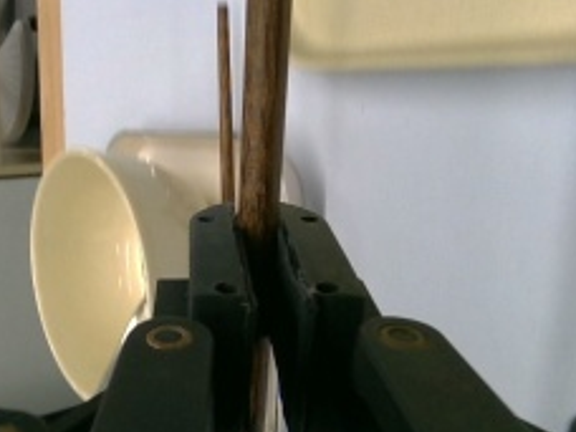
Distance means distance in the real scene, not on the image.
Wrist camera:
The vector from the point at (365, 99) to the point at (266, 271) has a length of 5 inches.
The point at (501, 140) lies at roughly 7 inches from the camera.
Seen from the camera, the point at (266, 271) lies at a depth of 4 inches.
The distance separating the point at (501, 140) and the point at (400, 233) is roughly 2 inches.
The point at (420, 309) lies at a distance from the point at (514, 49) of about 4 inches.
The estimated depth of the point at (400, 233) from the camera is 8 inches.
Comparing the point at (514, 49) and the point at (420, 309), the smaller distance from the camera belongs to the point at (514, 49).
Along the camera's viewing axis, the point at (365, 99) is 8 inches out.
